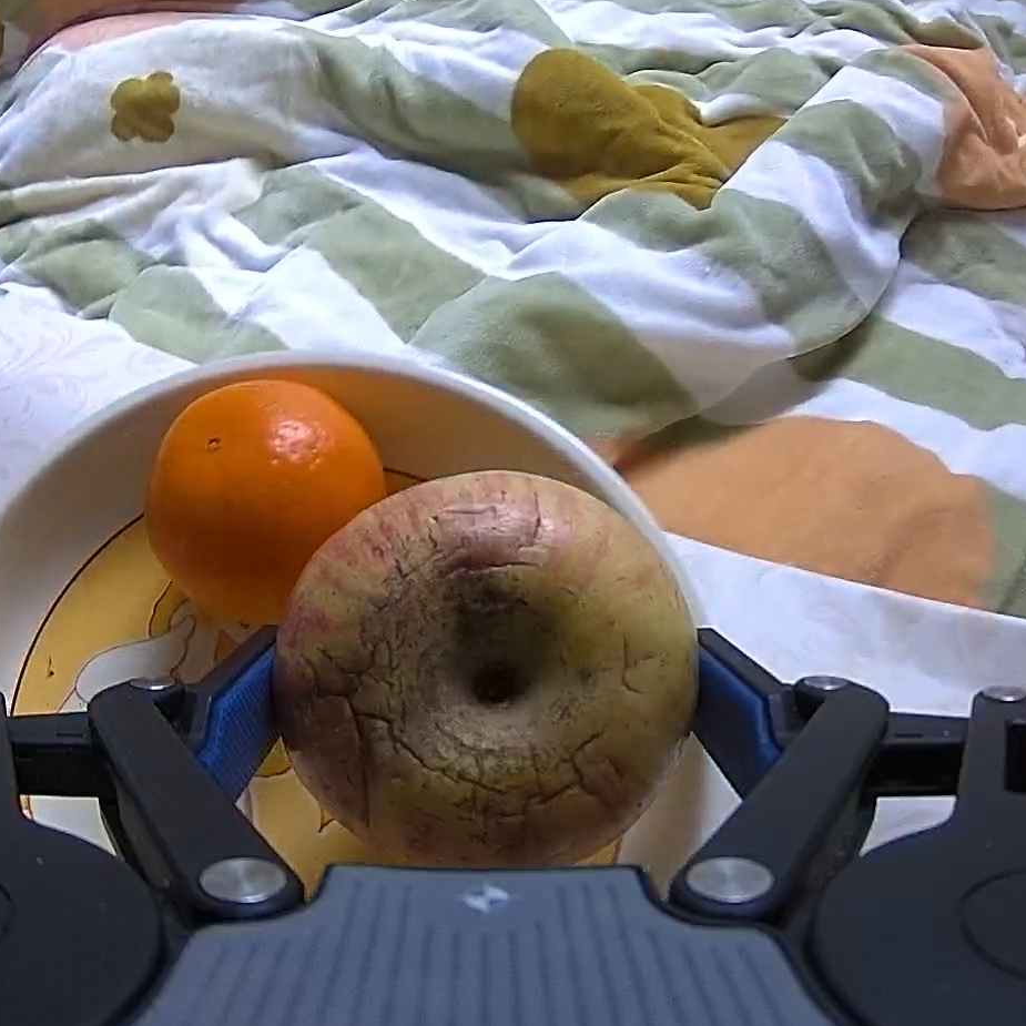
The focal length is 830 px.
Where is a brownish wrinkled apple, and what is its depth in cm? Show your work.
Pixel: (486, 661)
Opposite edges: (275, 668), (696, 668)
Size in the image = 696 - 275 = 421 px
True size: about 6.0 cm
Depth = focal length * true size / size in the image = 830 * 6.0 / 421 = 11.8 cm
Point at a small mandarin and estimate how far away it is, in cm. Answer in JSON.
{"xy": [264, 466], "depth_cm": 17.3}
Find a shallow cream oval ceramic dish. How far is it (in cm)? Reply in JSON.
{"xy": [61, 606], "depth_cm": 20.2}
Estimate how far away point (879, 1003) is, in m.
0.040
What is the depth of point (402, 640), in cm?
10.9
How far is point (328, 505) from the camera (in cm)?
17.4
